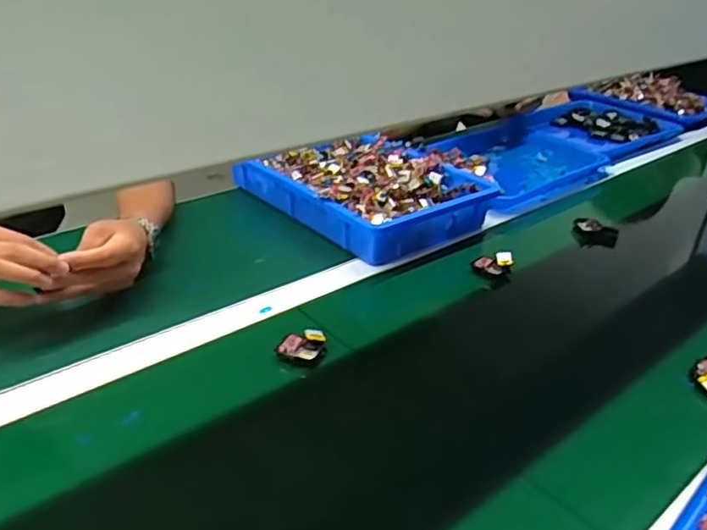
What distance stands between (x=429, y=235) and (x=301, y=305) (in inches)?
9.39

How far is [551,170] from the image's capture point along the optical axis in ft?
3.722

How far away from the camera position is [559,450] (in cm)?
54.2

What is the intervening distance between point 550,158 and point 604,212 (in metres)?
0.657

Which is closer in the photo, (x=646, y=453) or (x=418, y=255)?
(x=646, y=453)

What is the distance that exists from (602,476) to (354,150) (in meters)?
0.670

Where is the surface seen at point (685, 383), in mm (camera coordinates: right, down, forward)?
(327, 117, 631)

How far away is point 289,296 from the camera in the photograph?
71.7 cm

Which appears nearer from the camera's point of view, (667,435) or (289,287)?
(667,435)

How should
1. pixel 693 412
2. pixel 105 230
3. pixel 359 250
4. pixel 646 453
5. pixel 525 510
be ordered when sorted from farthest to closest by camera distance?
pixel 359 250 → pixel 105 230 → pixel 693 412 → pixel 646 453 → pixel 525 510

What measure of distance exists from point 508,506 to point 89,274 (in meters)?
0.446

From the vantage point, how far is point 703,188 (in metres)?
1.619

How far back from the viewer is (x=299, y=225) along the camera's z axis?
0.879 metres

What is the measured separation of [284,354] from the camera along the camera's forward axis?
63.1cm

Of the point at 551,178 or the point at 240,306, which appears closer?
the point at 240,306

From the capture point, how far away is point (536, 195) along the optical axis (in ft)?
3.322

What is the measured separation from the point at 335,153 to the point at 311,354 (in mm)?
502

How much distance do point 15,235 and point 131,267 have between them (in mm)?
117

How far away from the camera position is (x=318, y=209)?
0.828m

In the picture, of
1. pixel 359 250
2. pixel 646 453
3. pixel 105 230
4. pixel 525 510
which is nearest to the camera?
pixel 525 510

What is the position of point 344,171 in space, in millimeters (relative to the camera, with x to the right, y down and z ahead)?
(-14, -144, 978)

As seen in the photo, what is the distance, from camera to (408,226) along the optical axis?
81.0 cm

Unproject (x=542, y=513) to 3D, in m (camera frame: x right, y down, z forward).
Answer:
(0.146, 0.192, 0.491)
